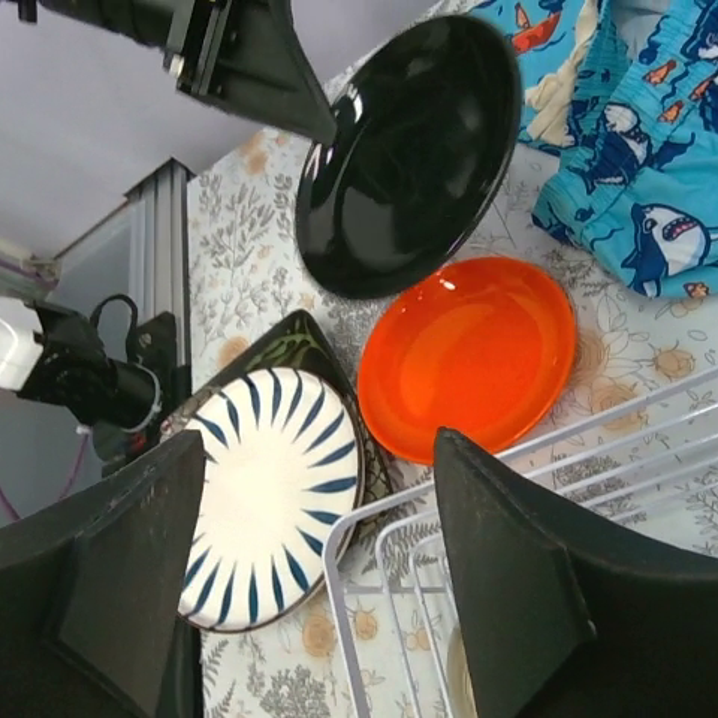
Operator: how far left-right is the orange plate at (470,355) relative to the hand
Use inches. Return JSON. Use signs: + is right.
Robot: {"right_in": 4}
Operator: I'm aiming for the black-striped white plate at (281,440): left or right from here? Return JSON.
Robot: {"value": "left"}
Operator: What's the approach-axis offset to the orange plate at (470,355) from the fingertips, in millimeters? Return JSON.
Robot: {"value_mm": 178}
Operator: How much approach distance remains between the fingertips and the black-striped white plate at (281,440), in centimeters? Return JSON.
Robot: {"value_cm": 17}
